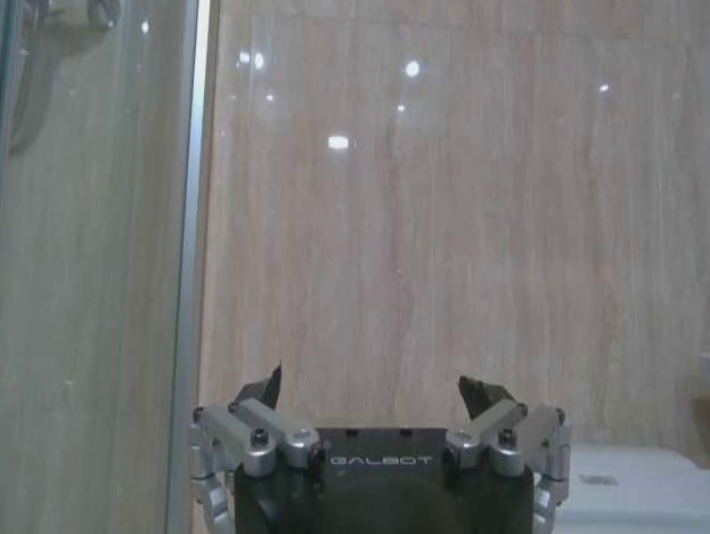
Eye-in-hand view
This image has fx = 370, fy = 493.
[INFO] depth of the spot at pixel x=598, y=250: 60 cm
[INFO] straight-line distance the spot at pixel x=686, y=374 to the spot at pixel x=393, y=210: 53 cm
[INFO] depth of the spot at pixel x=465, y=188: 61 cm
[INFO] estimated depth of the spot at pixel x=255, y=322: 57 cm
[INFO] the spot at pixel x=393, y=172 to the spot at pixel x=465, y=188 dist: 12 cm
